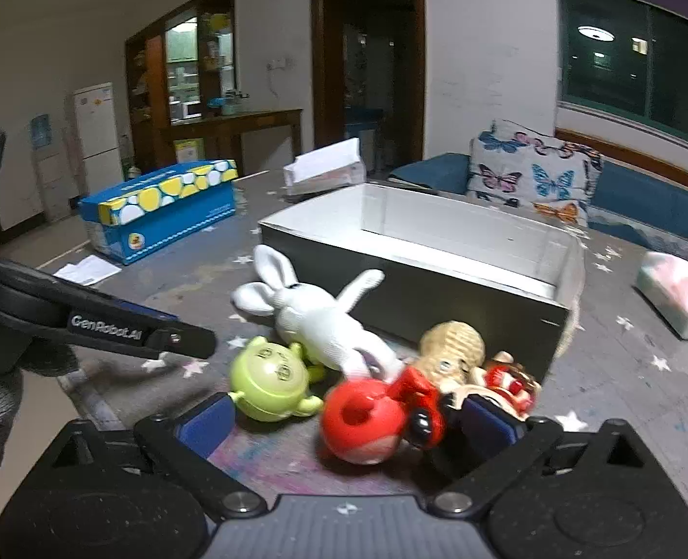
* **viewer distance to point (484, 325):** 24.0 centimetres
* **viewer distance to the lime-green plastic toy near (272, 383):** 20.0 centimetres
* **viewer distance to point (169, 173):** 51.7 centimetres
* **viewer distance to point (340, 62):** 241.9 centimetres
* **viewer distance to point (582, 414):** 20.7 centimetres
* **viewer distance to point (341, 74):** 247.4 centimetres
